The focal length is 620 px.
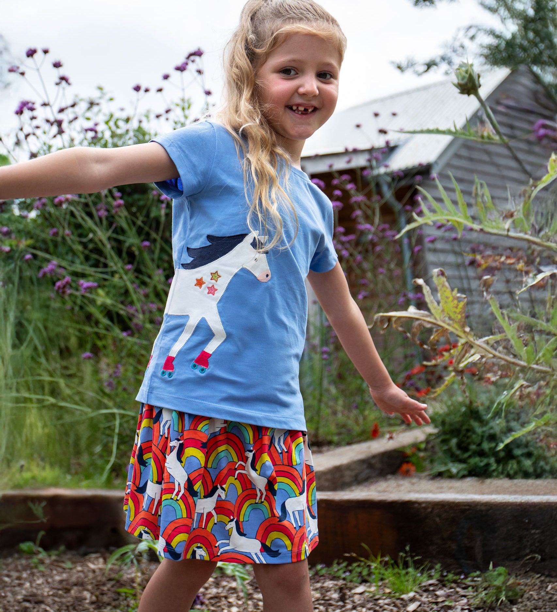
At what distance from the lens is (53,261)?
2.81 m

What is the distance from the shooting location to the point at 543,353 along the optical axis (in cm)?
163

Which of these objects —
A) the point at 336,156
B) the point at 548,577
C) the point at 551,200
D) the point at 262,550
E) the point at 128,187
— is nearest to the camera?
the point at 262,550

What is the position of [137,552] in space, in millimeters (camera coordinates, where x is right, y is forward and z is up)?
(-490, 2150, -858)

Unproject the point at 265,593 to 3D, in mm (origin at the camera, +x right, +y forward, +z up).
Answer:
(-25, 1208, -561)

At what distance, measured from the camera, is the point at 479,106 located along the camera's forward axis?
22.2ft

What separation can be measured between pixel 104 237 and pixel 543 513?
78.7 inches

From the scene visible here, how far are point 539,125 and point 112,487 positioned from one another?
9.32 feet

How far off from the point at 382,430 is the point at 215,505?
2.38 meters

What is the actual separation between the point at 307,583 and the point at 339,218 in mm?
6499

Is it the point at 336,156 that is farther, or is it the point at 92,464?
the point at 336,156

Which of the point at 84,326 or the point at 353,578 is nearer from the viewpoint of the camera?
the point at 353,578

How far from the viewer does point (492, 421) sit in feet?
8.66

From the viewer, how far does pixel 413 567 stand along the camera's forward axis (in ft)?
6.49

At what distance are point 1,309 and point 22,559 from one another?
96 centimetres

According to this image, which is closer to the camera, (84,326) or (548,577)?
(548,577)

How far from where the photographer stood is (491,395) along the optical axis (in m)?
2.77

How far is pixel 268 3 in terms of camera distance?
141cm

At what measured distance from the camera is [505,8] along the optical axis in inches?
291

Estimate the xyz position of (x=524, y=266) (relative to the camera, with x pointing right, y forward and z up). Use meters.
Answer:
(0.87, 2.19, 0.14)

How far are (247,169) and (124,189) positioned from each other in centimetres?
241

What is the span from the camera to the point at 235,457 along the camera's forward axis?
1200mm

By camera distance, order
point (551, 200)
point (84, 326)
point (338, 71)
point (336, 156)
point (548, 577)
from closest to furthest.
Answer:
point (338, 71), point (548, 577), point (551, 200), point (84, 326), point (336, 156)
